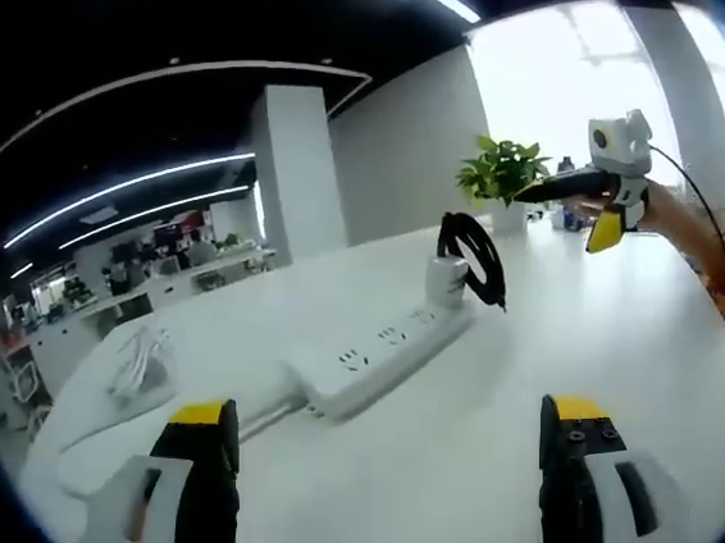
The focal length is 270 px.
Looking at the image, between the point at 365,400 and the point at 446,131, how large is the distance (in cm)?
272.7

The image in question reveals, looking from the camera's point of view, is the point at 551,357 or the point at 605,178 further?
the point at 605,178

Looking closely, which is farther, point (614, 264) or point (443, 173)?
point (443, 173)

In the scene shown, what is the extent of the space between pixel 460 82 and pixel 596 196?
2.549 meters

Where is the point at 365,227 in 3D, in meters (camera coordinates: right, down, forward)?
(0.041, -0.604, 3.683)

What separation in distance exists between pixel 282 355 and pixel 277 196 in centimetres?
267.6

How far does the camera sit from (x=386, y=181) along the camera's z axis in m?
3.143

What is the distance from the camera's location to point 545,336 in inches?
8.36

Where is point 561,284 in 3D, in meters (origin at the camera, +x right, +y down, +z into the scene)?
(0.287, 0.019, 0.315)

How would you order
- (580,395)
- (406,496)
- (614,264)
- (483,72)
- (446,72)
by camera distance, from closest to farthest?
1. (406,496)
2. (580,395)
3. (614,264)
4. (483,72)
5. (446,72)

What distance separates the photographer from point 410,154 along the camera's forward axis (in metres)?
2.749

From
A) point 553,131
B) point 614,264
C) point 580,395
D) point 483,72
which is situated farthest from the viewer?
point 483,72

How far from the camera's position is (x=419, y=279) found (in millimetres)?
502

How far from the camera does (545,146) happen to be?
166.3cm

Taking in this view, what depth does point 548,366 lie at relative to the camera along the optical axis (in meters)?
0.168

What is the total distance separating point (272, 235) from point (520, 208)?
2741 mm

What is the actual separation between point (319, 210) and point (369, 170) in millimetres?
905

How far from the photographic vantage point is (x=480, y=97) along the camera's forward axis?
1.921 meters

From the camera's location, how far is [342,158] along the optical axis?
3.657 metres

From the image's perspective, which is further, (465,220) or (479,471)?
(465,220)

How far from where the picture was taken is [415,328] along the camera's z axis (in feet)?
0.777

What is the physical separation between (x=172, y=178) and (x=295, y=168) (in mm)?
3172

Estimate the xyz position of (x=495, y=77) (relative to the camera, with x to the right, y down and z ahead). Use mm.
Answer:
(1139, -1751, 1740)
